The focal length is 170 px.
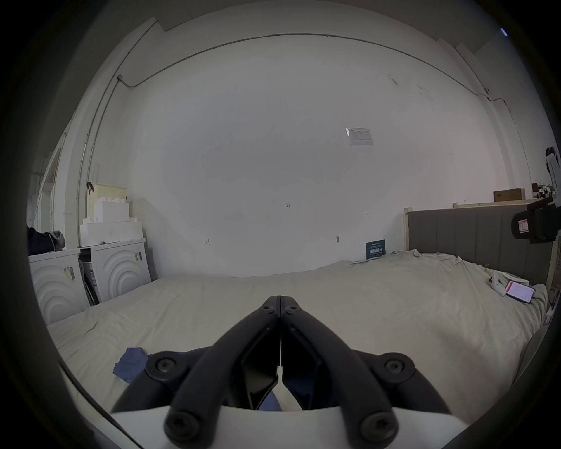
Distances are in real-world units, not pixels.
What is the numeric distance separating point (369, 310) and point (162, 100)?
247.1cm

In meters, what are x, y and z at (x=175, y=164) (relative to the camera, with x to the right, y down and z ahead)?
(-0.921, -0.532, 1.201)

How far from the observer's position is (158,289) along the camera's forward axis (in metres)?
0.83

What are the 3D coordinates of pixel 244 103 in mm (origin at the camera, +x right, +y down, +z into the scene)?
(-319, -1053, 1159)

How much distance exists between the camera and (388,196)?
3.752 ft

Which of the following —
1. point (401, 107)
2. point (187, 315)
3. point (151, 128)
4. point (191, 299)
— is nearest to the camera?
point (187, 315)

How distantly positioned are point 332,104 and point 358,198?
85.4 centimetres

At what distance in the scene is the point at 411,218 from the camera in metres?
0.99

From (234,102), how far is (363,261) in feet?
5.45

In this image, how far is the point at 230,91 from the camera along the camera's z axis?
115.7cm

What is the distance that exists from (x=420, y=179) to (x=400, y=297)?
1239 millimetres

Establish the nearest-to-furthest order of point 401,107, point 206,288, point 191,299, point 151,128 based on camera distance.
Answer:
point 191,299 → point 206,288 → point 401,107 → point 151,128

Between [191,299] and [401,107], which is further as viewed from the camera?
[401,107]

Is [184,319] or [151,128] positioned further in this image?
[151,128]

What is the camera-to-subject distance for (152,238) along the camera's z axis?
1.23m

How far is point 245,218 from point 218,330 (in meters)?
0.83

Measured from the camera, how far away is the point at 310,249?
117.4 cm

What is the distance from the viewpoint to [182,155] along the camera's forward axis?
119.5 cm

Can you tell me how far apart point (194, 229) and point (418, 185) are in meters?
1.96

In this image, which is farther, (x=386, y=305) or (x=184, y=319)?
(x=184, y=319)

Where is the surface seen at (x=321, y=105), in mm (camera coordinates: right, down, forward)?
(342, -1017, 1138)

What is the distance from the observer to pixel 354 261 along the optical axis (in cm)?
116.1

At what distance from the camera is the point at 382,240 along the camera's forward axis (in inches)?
45.34
